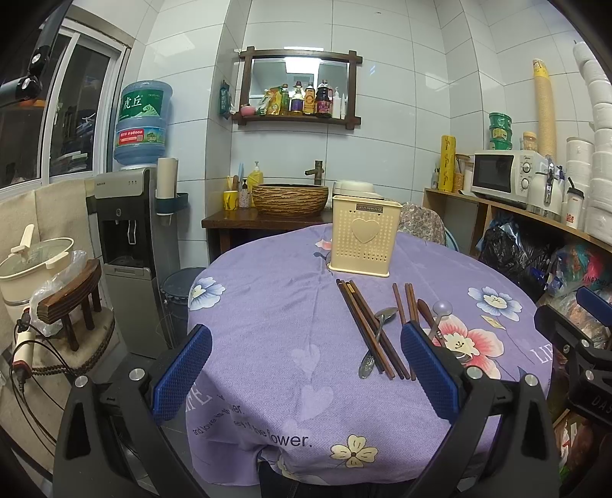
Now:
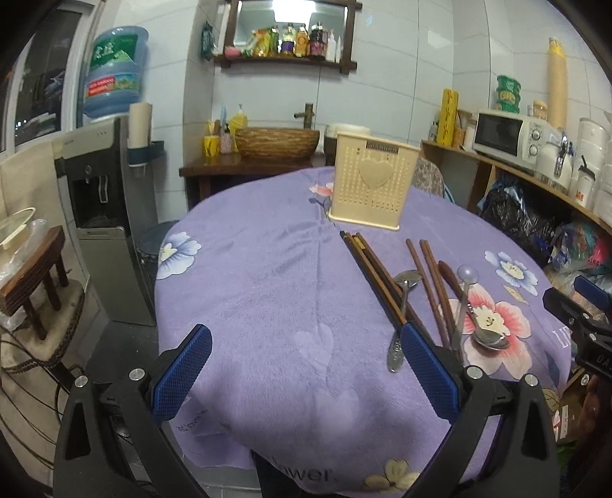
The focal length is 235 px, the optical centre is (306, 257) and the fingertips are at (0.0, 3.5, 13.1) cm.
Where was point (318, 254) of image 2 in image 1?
[316, 298]
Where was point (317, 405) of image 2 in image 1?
[302, 394]
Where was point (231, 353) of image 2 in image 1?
[246, 360]
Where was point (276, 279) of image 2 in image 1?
[281, 314]
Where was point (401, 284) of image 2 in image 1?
[379, 317]
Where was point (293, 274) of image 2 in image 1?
[295, 311]
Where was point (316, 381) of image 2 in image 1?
[304, 379]
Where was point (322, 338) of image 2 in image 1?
[311, 353]
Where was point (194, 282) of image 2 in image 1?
[219, 314]
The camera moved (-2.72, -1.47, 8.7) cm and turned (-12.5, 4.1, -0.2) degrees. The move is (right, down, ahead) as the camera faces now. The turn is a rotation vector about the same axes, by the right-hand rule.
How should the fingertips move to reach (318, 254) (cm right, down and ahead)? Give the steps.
Same point in image 1: (316, 298)
Lens distortion: small
With the camera's turn undone = (316, 298) rotated by (12.5, -4.1, 0.2) degrees = (299, 246)
Shift in x = 299 − 318 = -19 px
Pixels from centre = 299 − 306 = -7 px
Depth = (focal length × move right − pixels from centre × move ahead) ÷ shift = (235 × (-2.72) − (-7) × 8.7) ÷ (-19) = (-639.2 − (-60.9)) ÷ (-19) = -578.3 ÷ (-19) = 30.4 cm
Right of the camera = (x − centre x) × depth ÷ focal length = (318 − 306) × 30.4 ÷ 235 = 1.6 cm
Down from the camera = (y − centre y) × depth ÷ focal length = (254 − 257) × 30.4 ÷ 235 = -0.4 cm
Offset = (right, down, depth) − fingertips = (1.6, -0.4, 30.4) − (0.0, 3.5, 13.1) = (1.6, -3.9, 17.3) cm
Between the fingers? no
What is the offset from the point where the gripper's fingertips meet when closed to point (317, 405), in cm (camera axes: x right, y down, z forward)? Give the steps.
Same point in image 1: (302, 394)
Lens distortion: large, but it mostly cancels out here
With the camera's turn undone = (302, 394) rotated by (12.5, -4.1, 0.2) degrees = (286, 332)
Shift in y = 332 − 405 = -73 px
Pixels from centre = 332 − 257 = 75 px
Depth = (focal length × move down − pixels from centre × move ahead) ÷ shift = (235 × (-1.47) − 75 × 8.7) ÷ (-73) = (-345.45 − 652.5) ÷ (-73) = -997.95 ÷ (-73) = 13.7 cm
Right of the camera ≈ 0.8 cm
Down from the camera ≈ 10.1 cm
Offset = (right, down, depth) − fingertips = (0.8, 10.1, 13.7) − (0.0, 3.5, 13.1) = (0.8, 6.6, 0.6) cm
Between the fingers? no
